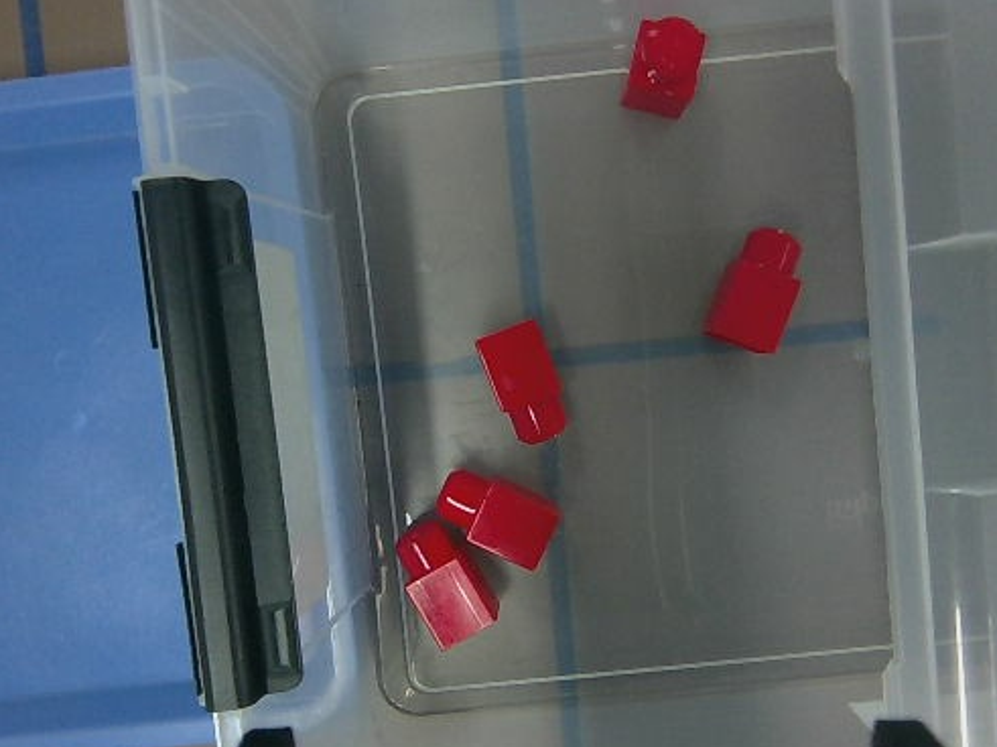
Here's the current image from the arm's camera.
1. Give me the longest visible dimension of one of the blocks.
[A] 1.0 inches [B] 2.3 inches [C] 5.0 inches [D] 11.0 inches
B
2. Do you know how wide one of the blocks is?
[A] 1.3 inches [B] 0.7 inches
A
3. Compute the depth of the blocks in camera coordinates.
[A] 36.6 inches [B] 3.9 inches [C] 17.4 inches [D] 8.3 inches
C
